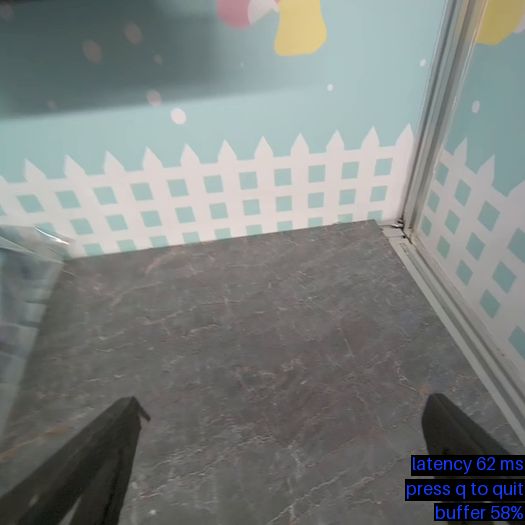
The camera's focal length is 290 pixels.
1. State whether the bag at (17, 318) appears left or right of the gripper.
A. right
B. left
B
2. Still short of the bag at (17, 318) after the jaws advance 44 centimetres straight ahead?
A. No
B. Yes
A
